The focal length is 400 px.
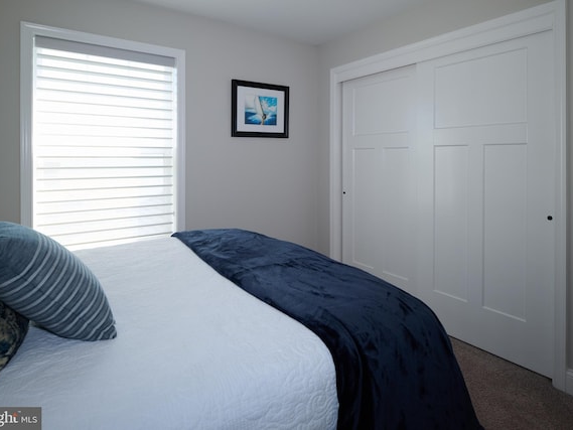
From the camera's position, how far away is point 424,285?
311cm

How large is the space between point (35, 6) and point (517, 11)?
3.07 meters

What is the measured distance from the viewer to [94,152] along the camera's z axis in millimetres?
3001

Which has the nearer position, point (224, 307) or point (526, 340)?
point (224, 307)

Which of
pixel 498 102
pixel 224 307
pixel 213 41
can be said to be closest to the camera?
pixel 224 307

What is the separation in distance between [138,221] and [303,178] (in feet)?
5.47

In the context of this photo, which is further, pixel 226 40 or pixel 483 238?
pixel 226 40

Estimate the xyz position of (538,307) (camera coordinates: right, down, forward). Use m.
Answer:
(1.51, 0.56, 2.38)

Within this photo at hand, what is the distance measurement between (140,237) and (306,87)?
2.16 meters

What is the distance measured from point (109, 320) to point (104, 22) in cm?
260

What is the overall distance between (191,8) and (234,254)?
7.18 ft

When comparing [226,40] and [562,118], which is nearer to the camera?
[562,118]

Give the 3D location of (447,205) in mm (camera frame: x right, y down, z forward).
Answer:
(1173, -66, 2892)

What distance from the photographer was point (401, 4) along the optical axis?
2976 mm

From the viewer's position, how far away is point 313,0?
2.96 metres

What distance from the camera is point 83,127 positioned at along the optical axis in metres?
2.95

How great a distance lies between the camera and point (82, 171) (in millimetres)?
2967

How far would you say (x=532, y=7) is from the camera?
2278 mm

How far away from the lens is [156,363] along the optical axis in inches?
39.6

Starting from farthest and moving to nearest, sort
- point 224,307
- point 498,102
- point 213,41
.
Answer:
point 213,41 > point 498,102 > point 224,307

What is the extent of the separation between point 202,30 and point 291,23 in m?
0.75

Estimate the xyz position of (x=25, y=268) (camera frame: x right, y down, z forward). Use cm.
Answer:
(-64, 13, 100)

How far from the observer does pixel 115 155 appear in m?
3.09
